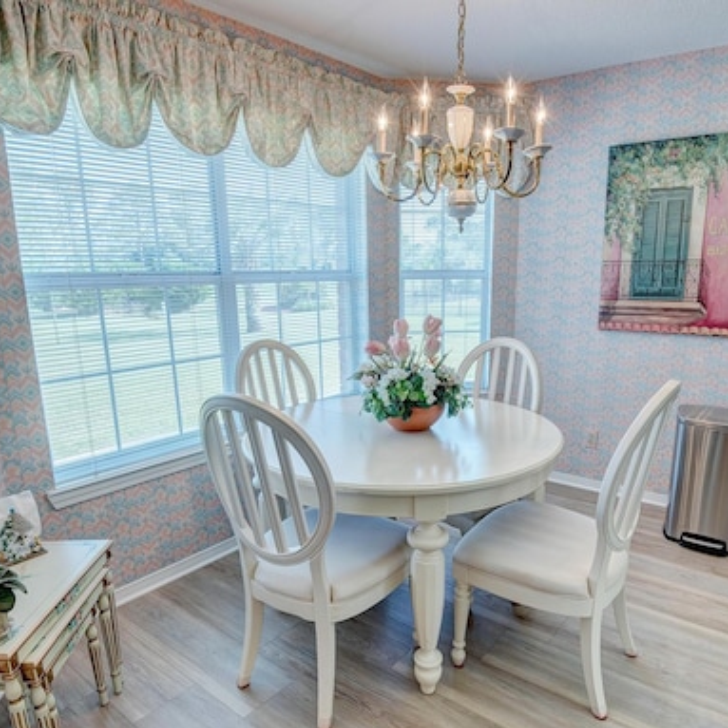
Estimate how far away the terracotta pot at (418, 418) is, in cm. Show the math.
Edge pixels: (386, 421), (442, 415)
Actual size: about 21.1 cm
Apparent size = sqrt((442 - 386)^2 + (421 - 415)^2) = 56 px
Focal length: about 580 px
Distance from the camera = focal length * actual size / apparent size = 580 * 21.1 / 56 = 218.5 cm
